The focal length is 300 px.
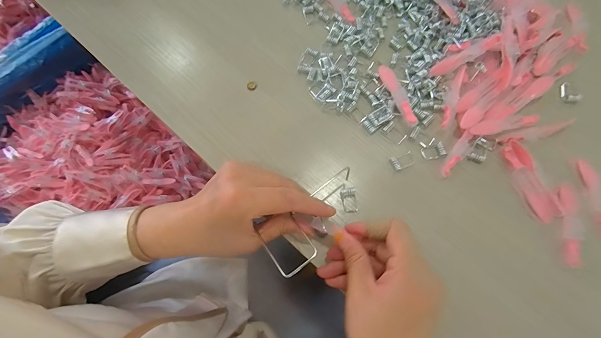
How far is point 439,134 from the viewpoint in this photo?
312 millimetres

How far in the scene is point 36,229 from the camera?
0.273 metres

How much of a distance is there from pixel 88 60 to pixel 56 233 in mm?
765

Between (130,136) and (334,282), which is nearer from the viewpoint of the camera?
(334,282)

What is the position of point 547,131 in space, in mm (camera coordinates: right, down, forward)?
(245, -37, 298)

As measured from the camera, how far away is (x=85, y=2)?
42.7 centimetres

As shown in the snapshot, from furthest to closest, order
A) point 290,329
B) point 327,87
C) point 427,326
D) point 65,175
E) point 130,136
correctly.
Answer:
point 130,136 → point 65,175 → point 290,329 → point 327,87 → point 427,326

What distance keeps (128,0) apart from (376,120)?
419 mm

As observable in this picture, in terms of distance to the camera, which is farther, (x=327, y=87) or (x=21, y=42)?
(x=21, y=42)

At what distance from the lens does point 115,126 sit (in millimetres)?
735

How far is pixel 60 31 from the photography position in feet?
2.524

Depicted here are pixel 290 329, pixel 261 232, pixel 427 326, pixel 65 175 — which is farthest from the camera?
pixel 65 175

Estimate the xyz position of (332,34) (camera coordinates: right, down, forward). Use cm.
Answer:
(3.7, -15.5, 34.5)

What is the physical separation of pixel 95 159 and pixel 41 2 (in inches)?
14.34

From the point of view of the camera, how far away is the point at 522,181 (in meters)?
0.288

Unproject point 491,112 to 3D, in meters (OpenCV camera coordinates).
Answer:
(0.193, -0.057, 0.304)

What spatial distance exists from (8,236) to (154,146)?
48.9cm

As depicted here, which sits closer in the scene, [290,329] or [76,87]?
[290,329]

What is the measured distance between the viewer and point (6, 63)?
744 millimetres

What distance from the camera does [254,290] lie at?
466mm

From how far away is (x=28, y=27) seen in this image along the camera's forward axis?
0.812m

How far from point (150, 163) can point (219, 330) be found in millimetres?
535

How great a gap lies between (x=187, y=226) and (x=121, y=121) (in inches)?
24.65
